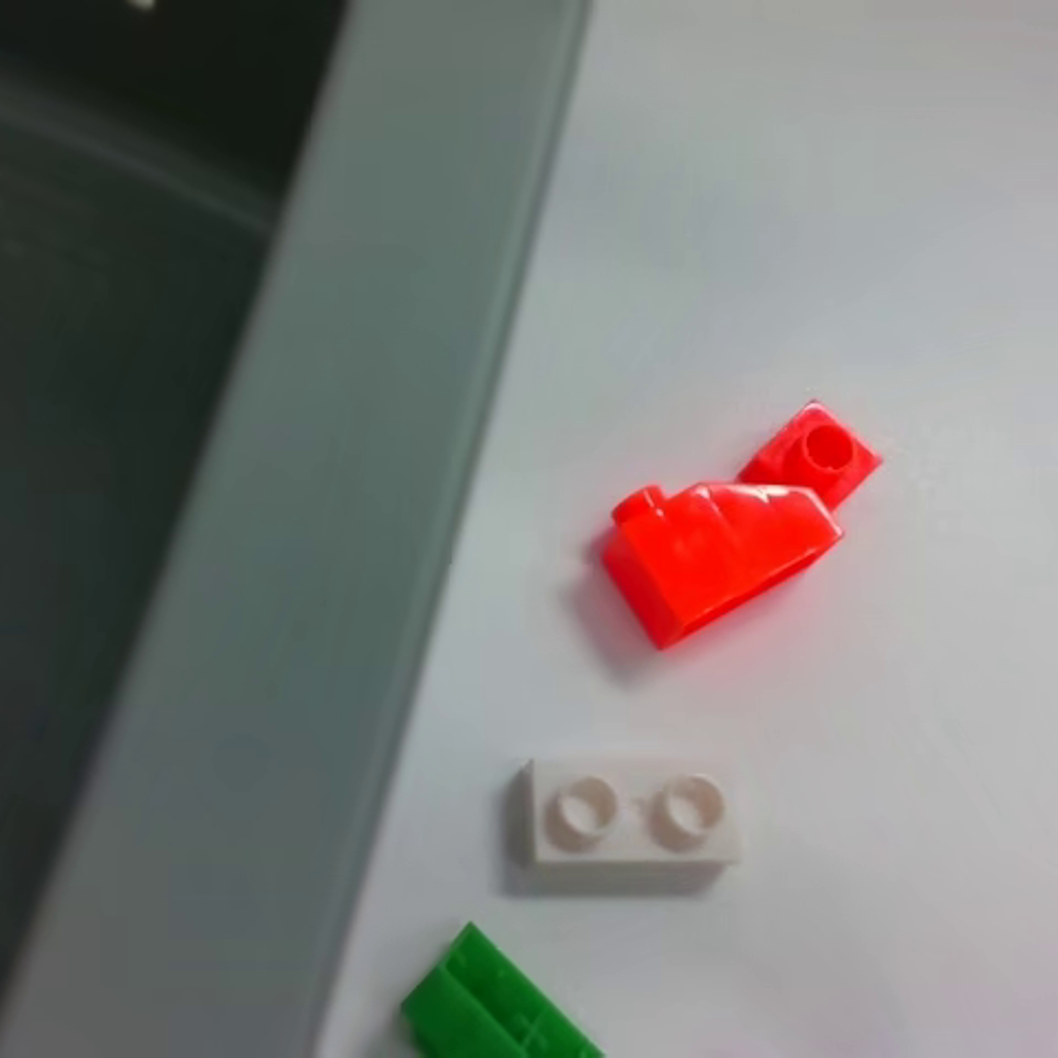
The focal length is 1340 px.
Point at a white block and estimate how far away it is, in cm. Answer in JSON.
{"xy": [627, 821], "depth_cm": 20.0}
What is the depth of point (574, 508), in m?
0.227
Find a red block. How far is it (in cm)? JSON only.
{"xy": [715, 552], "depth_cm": 21.2}
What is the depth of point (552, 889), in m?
0.206
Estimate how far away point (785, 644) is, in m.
0.223
